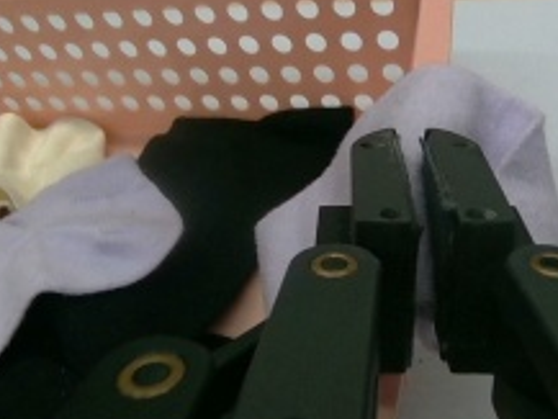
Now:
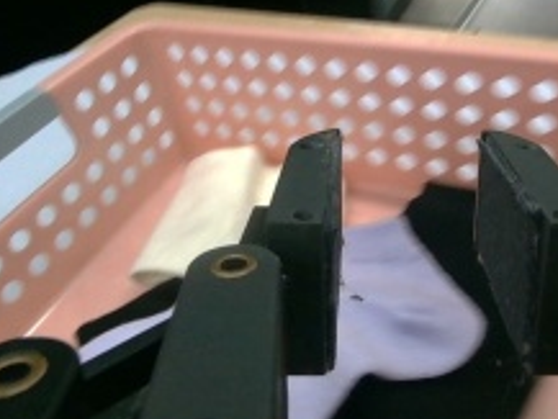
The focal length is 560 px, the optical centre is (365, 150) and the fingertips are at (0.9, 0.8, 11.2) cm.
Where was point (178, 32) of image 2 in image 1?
out of view
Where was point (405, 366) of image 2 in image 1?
[90, 280]
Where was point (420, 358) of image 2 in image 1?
[109, 272]
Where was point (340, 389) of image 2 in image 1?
[18, 310]
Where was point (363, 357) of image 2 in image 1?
[44, 278]
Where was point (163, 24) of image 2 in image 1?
out of view
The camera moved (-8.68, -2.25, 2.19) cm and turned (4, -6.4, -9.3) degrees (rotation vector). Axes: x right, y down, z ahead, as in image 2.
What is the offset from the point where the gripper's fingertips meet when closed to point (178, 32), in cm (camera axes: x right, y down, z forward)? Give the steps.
In image 1: out of view, so can't triangulate
Depth by eye ~ 26.9 cm
Right of the camera = (x - centre x) * depth / focal length = (178 - 365) * 26.9 / 560 = -9.0 cm
Down from the camera = (y - centre y) * depth / focal length = (32 - 150) * 26.9 / 560 = -5.7 cm
From the fingertips = (right, down, depth) - fingertips = (-9.0, -5.7, 26.9) - (0.9, 0.8, 11.2) = (-9.9, -6.5, 15.7) cm
Would the fingertips close on that exact spot? no
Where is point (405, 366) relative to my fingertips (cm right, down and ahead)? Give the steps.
In image 1: (90, 280)
Lens distortion: small
Without the rotation = (90, 280) rotated by (-4, 6.4, 9.3) degrees = (141, 274)
Shift in x = 141 - 405 = -264 px
Pixels from centre = 141 - 365 = -224 px
Depth = (focal length * move right - pixels from centre * move ahead) / shift = (560 * (-8.68) - (-224) * 2.19) / (-264) = (-4860.8 - (-490.56)) / (-264) = -4370.24 / (-264) = 16.6 cm
Right of the camera = (x - centre x) * depth / focal length = (405 - 365) * 16.6 / 560 = 1.2 cm
Down from the camera = (y - centre y) * depth / focal length = (366 - 150) * 16.6 / 560 = 6.4 cm
From the fingertips = (right, down, depth) - fingertips = (1.2, 6.4, 16.6) - (0.9, 0.8, 11.2) = (0.3, 5.6, 5.4) cm
Would the fingertips close on that exact spot? no
